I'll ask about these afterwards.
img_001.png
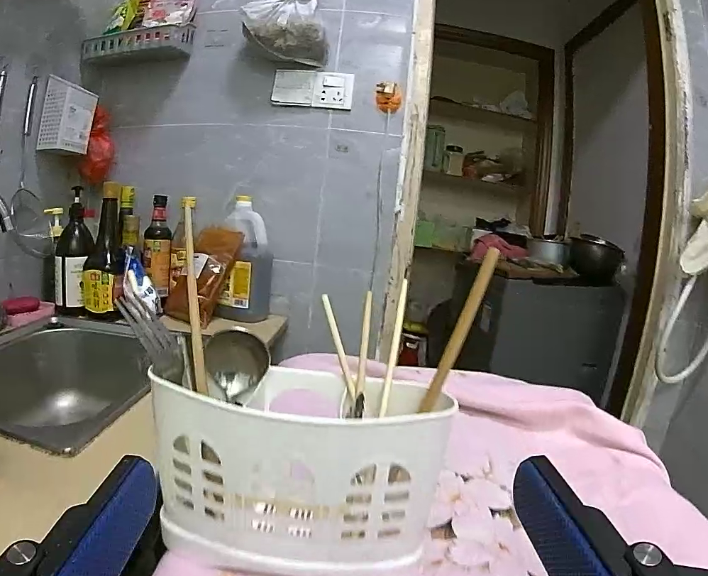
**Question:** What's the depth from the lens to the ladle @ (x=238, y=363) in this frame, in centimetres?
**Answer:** 26.9 centimeters

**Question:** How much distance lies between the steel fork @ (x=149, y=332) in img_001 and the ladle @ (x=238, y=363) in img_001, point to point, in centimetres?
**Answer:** 6.1 centimeters

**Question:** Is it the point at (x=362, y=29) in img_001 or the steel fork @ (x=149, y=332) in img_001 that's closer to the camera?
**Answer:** the steel fork @ (x=149, y=332) in img_001

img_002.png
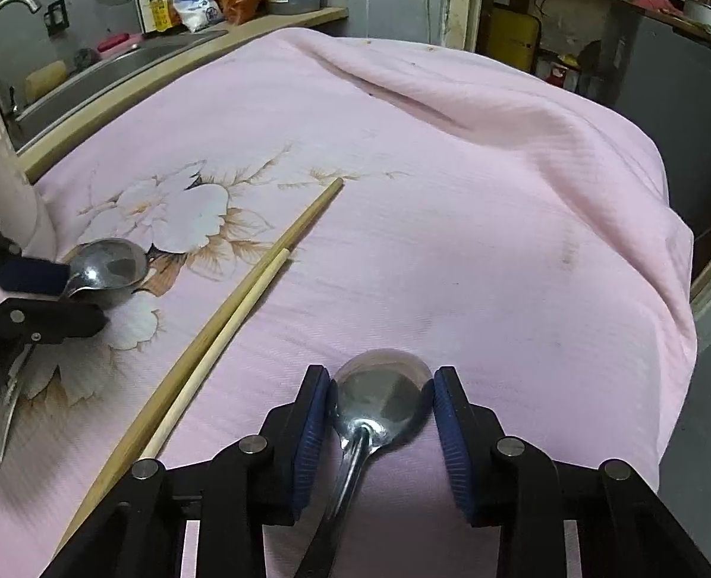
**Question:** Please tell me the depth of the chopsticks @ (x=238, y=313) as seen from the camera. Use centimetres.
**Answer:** 14.5 centimeters

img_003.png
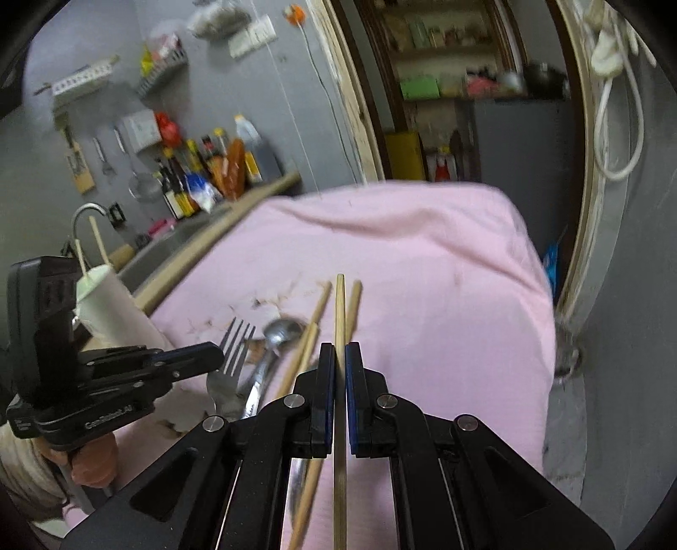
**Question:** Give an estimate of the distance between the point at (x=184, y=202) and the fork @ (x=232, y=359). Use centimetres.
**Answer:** 78.6 centimeters

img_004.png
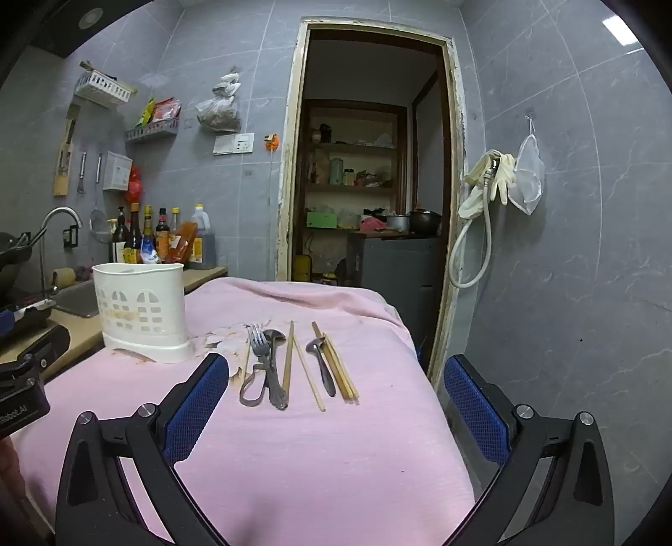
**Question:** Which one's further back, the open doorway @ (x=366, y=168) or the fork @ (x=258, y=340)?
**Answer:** the open doorway

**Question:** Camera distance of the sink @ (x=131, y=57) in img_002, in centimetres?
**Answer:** 58.5 centimeters

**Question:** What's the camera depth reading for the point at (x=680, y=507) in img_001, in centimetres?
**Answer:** 31.4 centimeters

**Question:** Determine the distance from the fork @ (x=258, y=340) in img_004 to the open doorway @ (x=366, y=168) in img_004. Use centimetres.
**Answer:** 217.4 centimeters

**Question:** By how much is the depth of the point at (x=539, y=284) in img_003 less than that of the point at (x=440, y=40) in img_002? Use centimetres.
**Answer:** 37.5 centimeters

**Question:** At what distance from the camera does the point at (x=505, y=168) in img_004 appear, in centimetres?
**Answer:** 67.7 centimeters

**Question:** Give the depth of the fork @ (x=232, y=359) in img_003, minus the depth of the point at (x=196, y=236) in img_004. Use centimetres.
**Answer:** -67.9 centimeters

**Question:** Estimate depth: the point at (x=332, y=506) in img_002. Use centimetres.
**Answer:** 9.5 centimeters

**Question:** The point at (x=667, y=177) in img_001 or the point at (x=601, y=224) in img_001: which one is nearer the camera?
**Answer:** the point at (x=667, y=177) in img_001

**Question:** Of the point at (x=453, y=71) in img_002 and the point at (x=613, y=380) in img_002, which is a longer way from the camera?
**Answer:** the point at (x=453, y=71) in img_002

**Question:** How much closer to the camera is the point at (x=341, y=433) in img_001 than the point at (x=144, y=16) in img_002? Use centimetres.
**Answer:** 34.9 centimeters

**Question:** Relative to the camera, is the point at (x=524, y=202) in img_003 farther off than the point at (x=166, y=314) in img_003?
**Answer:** yes

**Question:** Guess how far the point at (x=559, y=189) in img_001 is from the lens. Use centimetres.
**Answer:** 200.0 centimeters

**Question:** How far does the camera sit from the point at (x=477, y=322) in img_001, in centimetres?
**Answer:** 149.2 centimeters

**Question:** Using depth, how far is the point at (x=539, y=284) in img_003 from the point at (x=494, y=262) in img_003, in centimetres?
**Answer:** 5.0 centimeters

